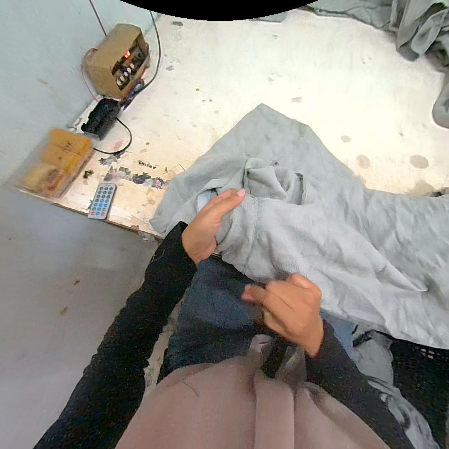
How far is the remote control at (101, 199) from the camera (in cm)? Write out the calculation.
Opposite edges: (107, 183), (96, 219)
Actual size parallel to the image plane ~ 8.1 cm
Apparent size = sqrt((107 - 96)**2 + (219 - 183)**2) = 38 px
Focal length ~ 190 px
Distance = focal length * actual size / apparent size = 190 * 8.1 / 38 = 40.5 cm
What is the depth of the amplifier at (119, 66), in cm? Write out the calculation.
Opposite edges: (92, 86), (143, 36)
Actual size parallel to the image plane ~ 18.7 cm
Apparent size = sqrt((143 - 92)**2 + (86 - 36)**2) = 71 px
Distance = focal length * actual size / apparent size = 190 * 18.7 / 71 = 50.0 cm
